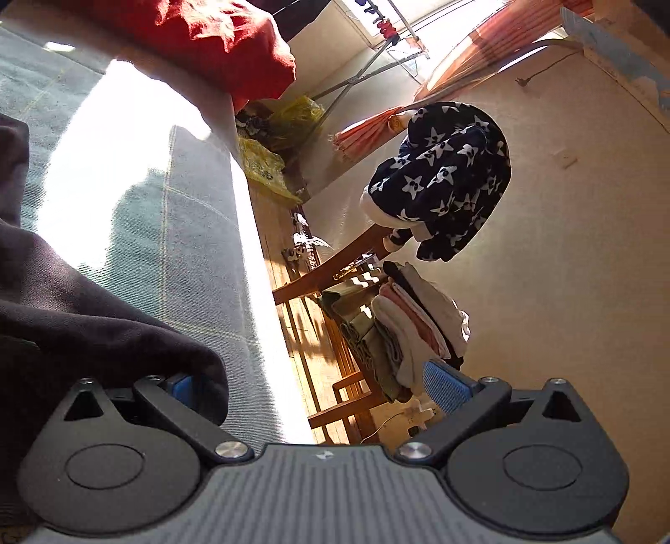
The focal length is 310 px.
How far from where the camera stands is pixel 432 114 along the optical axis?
650 mm

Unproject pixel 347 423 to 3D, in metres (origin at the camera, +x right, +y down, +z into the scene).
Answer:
(0.093, 0.546, 1.158)

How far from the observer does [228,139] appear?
1.618 feet

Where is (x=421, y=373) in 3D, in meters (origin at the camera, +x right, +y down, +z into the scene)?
(0.221, 0.198, 0.669)

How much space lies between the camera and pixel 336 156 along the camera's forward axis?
5.875 ft

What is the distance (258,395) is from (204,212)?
20.7cm

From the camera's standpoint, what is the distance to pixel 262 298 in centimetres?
37.3

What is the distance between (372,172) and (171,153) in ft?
4.31

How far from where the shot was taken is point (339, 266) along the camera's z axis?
2.608ft

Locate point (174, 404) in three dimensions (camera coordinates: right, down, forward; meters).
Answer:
(-0.040, 0.032, 0.073)

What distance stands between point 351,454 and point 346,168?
1.78 meters

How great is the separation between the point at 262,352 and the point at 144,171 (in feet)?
0.76

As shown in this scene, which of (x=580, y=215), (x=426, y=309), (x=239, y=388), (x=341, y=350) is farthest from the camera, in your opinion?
(x=341, y=350)

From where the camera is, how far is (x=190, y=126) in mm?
388

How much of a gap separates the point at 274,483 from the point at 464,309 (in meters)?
1.16

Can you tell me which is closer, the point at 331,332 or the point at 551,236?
the point at 551,236

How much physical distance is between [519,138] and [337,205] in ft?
3.20

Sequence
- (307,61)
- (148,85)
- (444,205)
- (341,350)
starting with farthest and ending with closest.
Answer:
1. (307,61)
2. (341,350)
3. (444,205)
4. (148,85)

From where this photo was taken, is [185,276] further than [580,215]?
No

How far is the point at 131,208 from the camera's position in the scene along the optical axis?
24.0cm

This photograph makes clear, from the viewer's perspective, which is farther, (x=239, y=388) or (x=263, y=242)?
(x=263, y=242)

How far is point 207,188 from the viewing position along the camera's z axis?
1.174 feet

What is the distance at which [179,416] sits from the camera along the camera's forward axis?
0.07m
